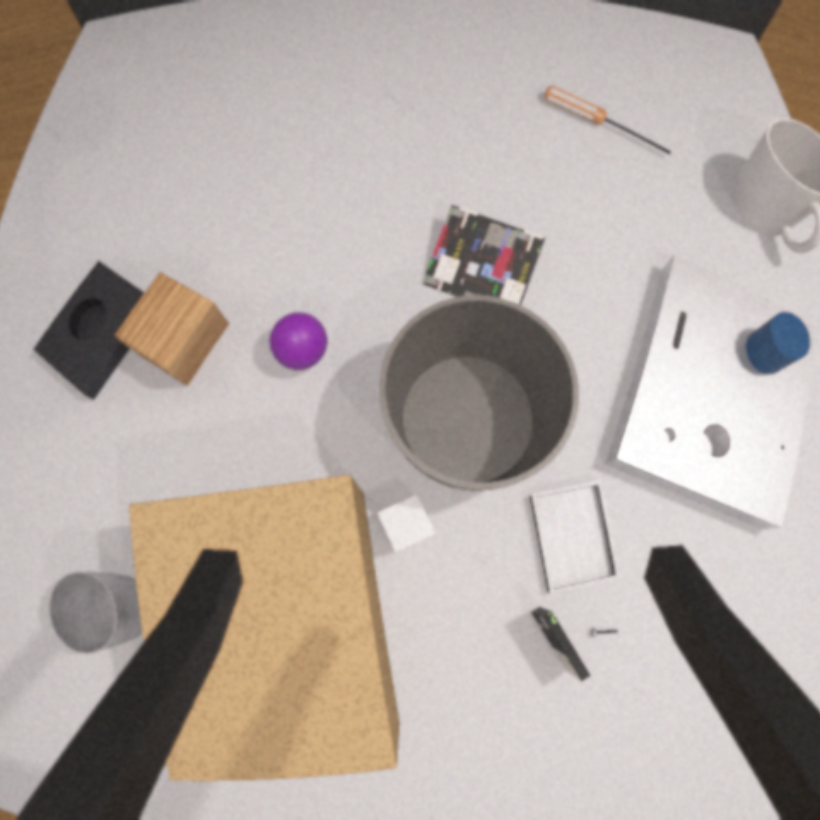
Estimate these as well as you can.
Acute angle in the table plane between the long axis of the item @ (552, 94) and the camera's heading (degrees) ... 60
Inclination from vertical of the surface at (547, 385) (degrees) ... 7
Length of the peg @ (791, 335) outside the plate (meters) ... 0.04
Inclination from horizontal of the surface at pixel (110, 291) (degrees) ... 1
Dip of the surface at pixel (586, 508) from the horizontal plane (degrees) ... 0
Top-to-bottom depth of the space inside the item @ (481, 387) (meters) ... 0.08
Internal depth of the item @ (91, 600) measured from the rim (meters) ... 0.06
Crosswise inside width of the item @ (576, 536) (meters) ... 0.05
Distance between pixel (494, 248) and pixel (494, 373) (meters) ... 0.10
